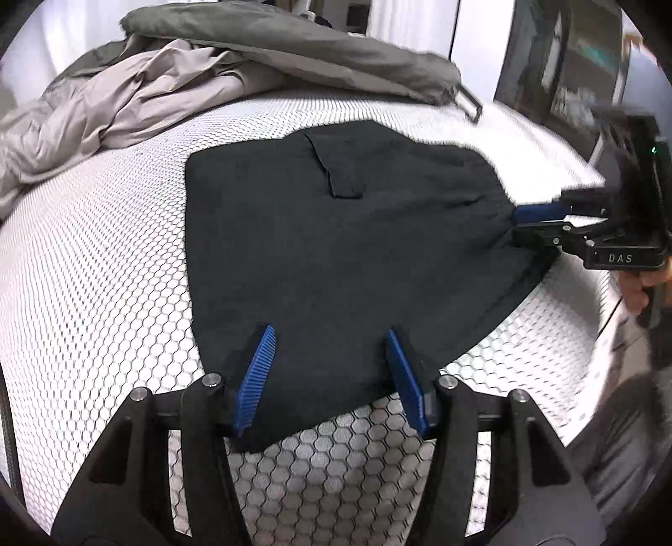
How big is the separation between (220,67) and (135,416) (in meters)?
0.667

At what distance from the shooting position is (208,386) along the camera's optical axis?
7.3cm

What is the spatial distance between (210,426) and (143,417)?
0.082ft

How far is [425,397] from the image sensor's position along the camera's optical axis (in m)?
0.073

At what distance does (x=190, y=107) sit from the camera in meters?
0.426

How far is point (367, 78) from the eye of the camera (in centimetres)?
44.7

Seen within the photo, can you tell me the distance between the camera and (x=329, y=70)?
0.434 meters

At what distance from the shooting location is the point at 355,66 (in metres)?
0.422

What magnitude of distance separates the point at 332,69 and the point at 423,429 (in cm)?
61.0

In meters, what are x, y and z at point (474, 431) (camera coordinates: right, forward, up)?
(0.041, 0.055, -0.045)

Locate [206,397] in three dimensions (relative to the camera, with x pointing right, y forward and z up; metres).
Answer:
(-0.039, 0.069, -0.039)

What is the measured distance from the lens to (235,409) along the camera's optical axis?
0.224 feet

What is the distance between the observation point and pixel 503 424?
61mm

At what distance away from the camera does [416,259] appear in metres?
0.173

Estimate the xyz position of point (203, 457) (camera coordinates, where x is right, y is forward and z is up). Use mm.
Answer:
(-32, 48, -47)
